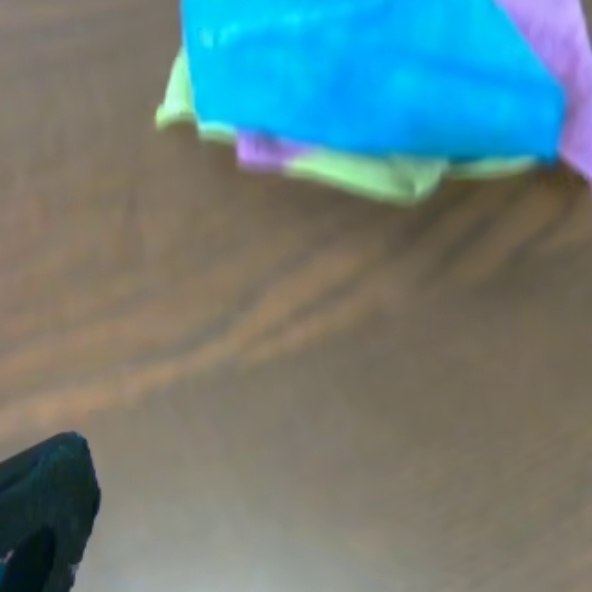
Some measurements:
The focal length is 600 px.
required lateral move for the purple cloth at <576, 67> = Right
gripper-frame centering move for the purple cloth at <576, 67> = Right 0.097 m; up 0.039 m
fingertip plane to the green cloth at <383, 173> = 0.223 m
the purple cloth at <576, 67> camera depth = 0.295 m
